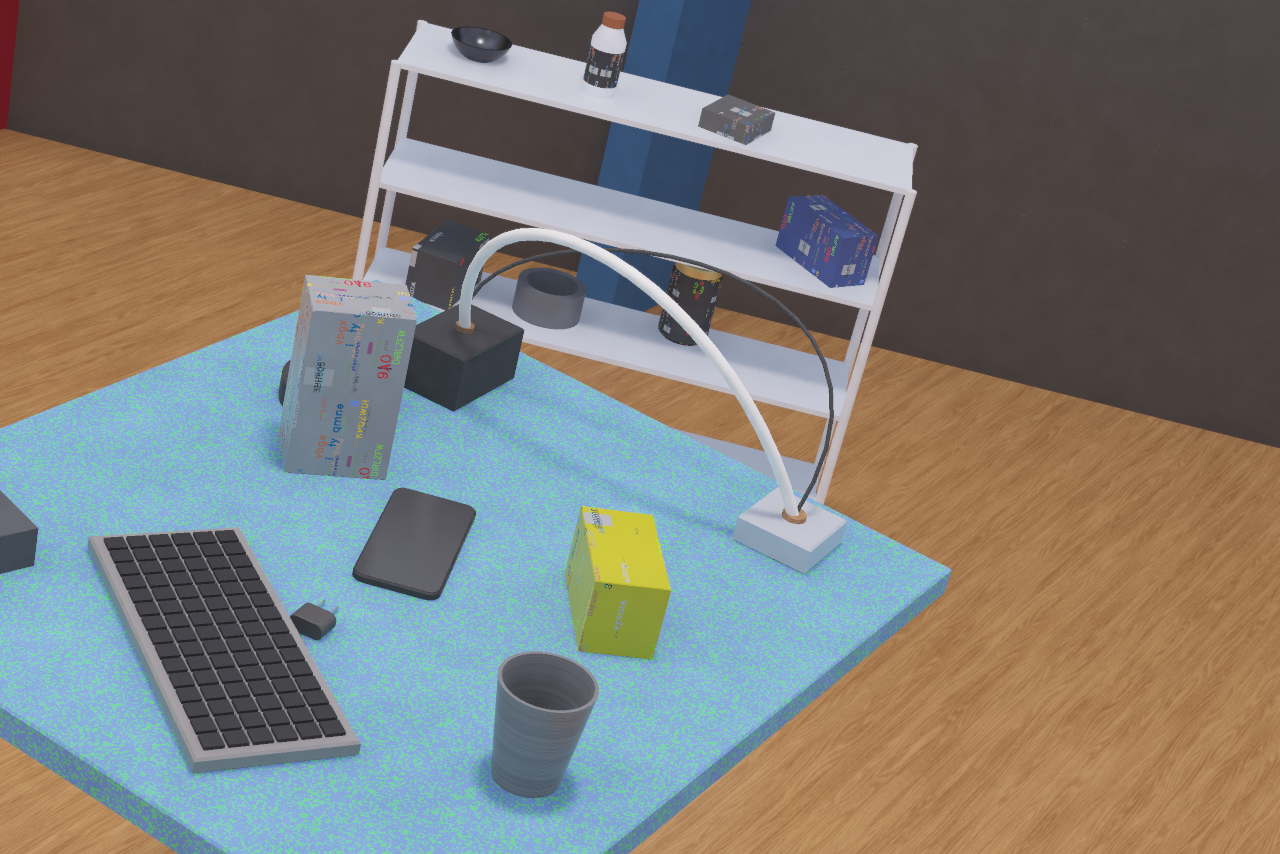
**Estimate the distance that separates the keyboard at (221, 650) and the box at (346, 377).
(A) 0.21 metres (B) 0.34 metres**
(B) 0.34 metres

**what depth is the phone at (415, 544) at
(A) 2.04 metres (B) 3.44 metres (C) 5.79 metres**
(A) 2.04 metres

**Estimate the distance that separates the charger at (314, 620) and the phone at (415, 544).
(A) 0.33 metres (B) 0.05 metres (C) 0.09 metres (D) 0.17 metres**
(D) 0.17 metres

